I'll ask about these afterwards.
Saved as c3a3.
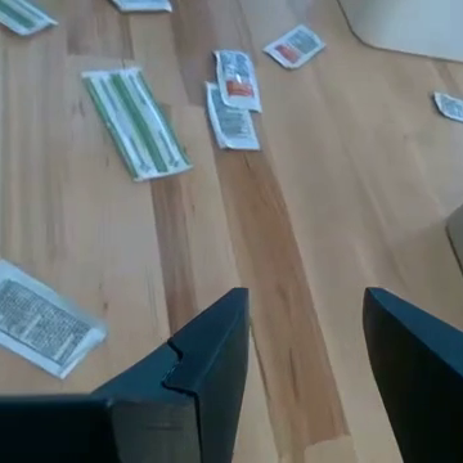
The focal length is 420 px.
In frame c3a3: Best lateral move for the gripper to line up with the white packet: left.
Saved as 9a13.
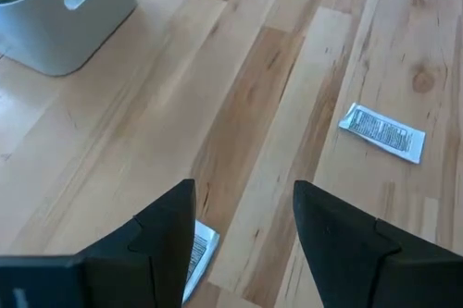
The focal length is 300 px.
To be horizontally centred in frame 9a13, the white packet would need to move left.
